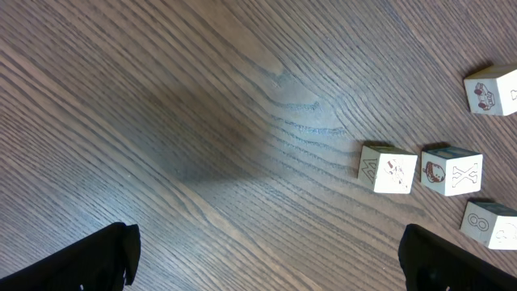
how far till the fingertips are even with the pale cube @ (x=490, y=85)
In inches, please. Roughly is fine.
Answer: 5 inches
